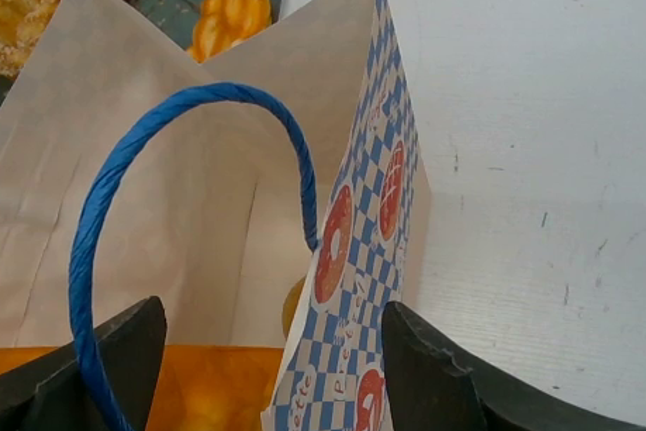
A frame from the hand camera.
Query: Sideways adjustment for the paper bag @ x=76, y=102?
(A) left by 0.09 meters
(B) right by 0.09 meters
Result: (A)
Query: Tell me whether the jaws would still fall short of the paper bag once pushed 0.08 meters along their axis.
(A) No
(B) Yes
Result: (B)
